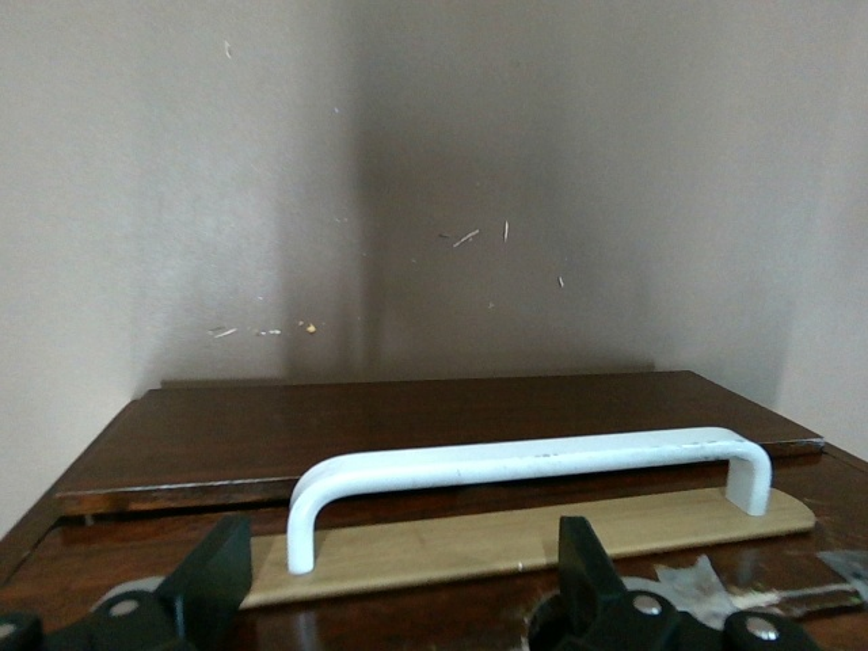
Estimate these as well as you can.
Query: Is the smooth white handle located on the left relative to the gripper in this image?
Result: Yes
Query: To line the tool tip up with the smooth white handle, do you move up or down in the image?
Result: Up
Query: Find the depth of the smooth white handle. Answer in inches. A rough figure will do.
Result: 6 in
